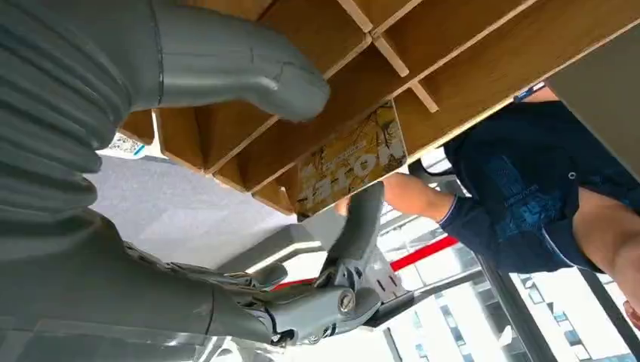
Q: How much distance separates the camera from the surface at x=361, y=79? Answer in a sentence.
A: It's 145 mm away.
Q: Is the surface at x=263, y=177 farther from the camera than the surface at x=504, y=156?
A: No.
Q: distance camera the surface at x=518, y=160
Answer in a sentence.
A: The depth is 669 mm.
